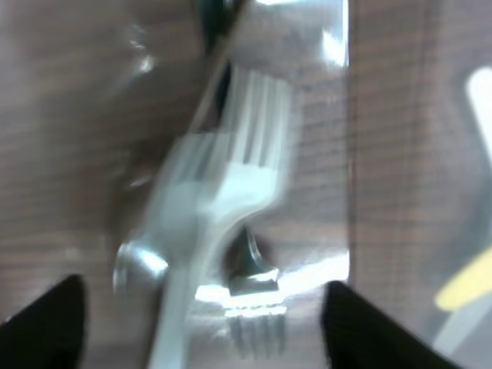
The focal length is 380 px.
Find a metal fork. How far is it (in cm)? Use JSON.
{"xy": [254, 306], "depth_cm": 18.3}
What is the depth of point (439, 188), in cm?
16.2
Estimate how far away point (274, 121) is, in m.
0.15
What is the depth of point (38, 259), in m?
0.17
